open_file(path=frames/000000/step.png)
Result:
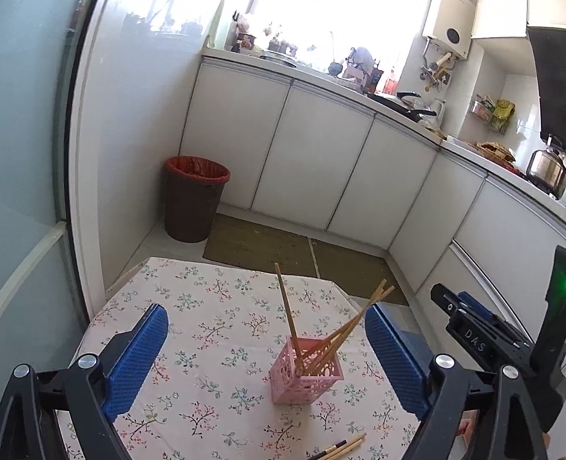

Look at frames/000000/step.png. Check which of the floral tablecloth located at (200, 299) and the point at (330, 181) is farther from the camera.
The point at (330, 181).
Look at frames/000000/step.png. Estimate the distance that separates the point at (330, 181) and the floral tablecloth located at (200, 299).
91.7 cm.
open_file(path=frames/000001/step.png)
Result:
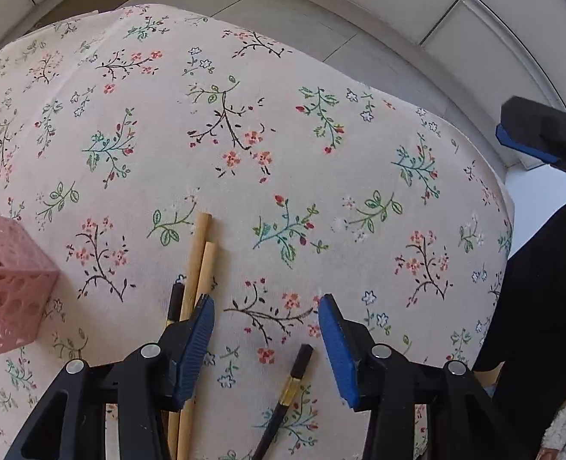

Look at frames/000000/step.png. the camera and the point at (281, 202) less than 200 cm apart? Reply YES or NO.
YES.
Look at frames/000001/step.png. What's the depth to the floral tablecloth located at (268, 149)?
16.1 cm.
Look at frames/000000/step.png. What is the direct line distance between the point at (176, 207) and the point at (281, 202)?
51.5 cm.
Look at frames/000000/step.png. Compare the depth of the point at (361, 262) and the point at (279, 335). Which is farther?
The point at (361, 262).
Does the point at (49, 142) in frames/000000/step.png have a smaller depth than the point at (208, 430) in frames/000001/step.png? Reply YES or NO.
NO.
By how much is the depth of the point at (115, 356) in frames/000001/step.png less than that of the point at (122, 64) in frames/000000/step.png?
28.4 cm.
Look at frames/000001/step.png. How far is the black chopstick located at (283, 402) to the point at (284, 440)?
3.6 cm.
